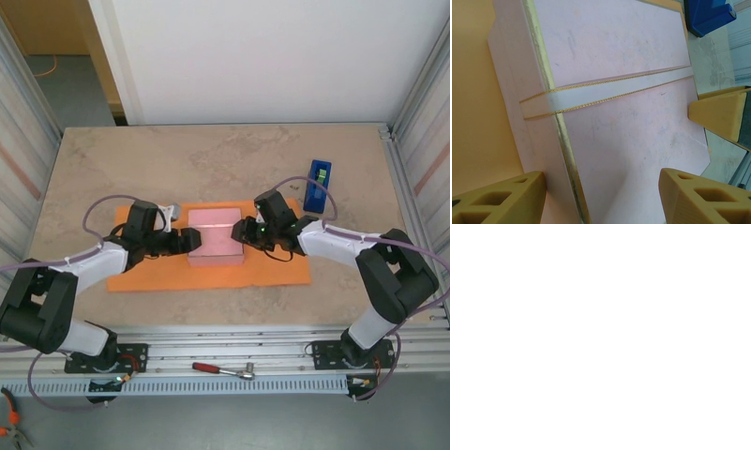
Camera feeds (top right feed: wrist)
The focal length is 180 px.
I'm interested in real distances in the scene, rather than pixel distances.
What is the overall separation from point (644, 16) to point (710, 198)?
11.3cm

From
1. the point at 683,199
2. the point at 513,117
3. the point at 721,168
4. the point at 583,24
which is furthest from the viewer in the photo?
the point at 721,168

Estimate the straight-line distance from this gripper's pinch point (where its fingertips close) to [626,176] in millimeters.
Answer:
16

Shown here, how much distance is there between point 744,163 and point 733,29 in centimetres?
42.6

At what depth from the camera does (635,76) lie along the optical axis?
11.2 centimetres

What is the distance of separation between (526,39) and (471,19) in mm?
72

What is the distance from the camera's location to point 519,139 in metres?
0.116

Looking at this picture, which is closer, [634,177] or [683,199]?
[683,199]

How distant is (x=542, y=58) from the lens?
76 millimetres

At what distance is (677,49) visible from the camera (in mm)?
152

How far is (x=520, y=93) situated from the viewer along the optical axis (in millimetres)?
95

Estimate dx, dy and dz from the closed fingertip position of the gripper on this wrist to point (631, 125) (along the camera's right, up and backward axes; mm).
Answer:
(18, 26, -13)

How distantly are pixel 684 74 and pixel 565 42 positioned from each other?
114 millimetres

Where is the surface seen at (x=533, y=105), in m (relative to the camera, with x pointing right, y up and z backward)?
(-0.031, 0.002, -0.085)

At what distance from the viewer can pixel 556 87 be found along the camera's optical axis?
78 mm

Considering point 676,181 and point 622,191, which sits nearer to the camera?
point 676,181

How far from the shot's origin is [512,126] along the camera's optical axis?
0.120m

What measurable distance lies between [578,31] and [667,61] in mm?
81

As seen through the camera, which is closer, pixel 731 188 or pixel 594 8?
pixel 731 188

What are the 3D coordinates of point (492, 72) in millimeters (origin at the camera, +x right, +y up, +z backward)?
(-72, 26, -122)

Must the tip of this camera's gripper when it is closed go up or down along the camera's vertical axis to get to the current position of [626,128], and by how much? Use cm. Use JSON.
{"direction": "up", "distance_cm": 2.4}

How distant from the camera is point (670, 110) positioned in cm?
13.6

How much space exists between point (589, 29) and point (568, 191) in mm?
78

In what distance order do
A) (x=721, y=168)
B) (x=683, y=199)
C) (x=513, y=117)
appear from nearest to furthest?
(x=683, y=199) → (x=513, y=117) → (x=721, y=168)

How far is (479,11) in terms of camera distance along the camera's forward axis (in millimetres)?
121

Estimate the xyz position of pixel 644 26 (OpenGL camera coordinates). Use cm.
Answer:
(3.1, 5.7, -12.3)

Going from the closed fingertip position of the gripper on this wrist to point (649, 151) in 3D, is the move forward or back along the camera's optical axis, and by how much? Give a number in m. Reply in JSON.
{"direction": "forward", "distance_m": 0.023}
